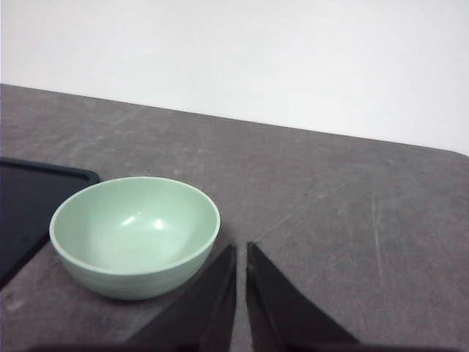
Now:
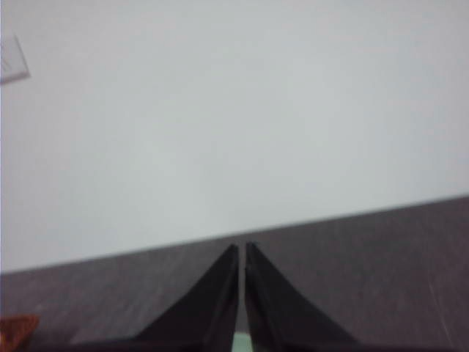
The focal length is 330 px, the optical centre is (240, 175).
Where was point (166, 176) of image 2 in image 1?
[138, 19]
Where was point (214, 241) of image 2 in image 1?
[171, 112]
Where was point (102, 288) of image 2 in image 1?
[34, 117]
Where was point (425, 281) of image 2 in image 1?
[369, 200]
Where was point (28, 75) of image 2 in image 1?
out of view
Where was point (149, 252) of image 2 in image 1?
[97, 101]
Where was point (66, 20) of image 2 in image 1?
out of view
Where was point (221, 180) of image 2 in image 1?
[199, 48]
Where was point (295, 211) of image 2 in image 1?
[265, 109]
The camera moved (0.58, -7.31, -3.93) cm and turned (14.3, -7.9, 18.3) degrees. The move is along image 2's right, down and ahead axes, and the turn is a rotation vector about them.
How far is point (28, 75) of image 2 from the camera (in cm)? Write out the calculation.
Same point in image 1: out of view, so can't triangulate
Depth ≈ 71.9 cm
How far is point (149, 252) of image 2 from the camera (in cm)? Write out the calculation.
Same point in image 1: (97, 101)
Lens distortion: small
Without the rotation = (97, 101) rotated by (-14.3, 7.9, -18.3) degrees = (147, 224)
Disparity in y = 224 - 252 = -28 px
Pixels from centre = 224 - 175 = 49 px
Depth = (focal length * move down - pixels from centre * move ahead) / disparity = (330 * (-7.31) - 49 * (-3.93)) / (-28) = (-2412.3 - (-192.57)) / (-28) = -2219.73 / (-28) = 79.3 cm
